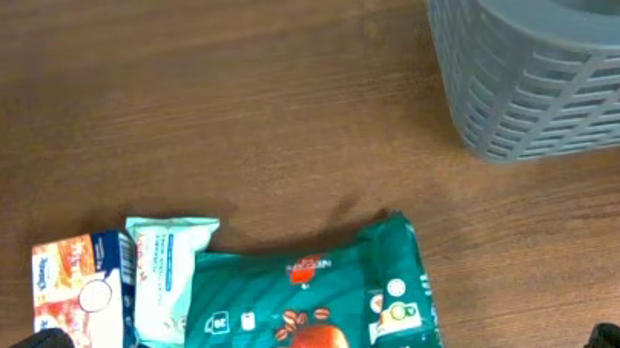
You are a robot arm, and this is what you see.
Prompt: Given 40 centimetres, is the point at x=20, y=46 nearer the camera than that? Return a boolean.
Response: false

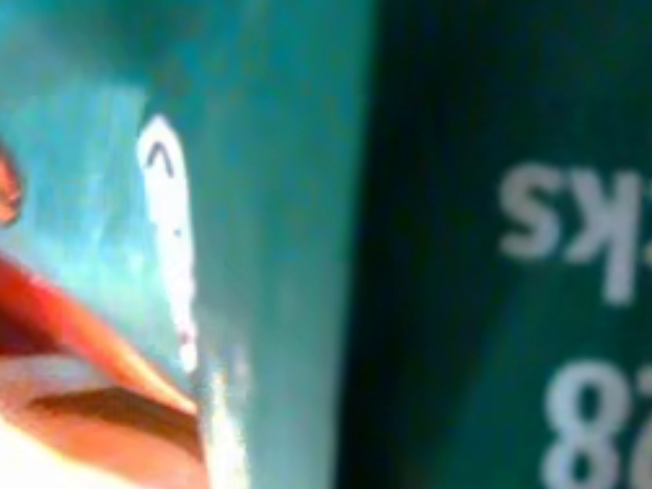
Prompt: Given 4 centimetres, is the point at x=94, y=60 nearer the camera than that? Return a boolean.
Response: false

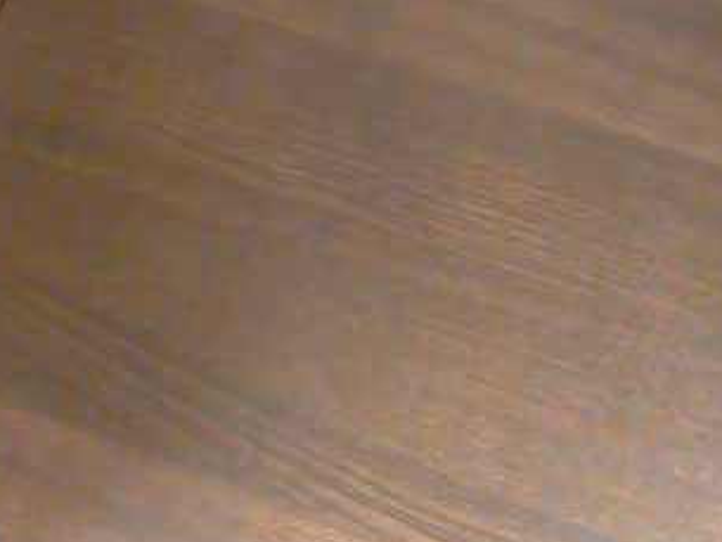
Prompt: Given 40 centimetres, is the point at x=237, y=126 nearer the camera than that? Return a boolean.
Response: false

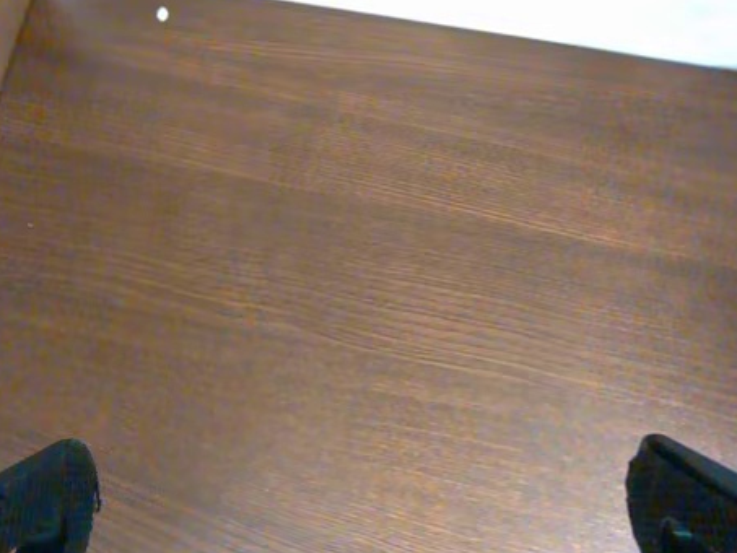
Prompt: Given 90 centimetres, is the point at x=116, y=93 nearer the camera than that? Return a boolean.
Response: true

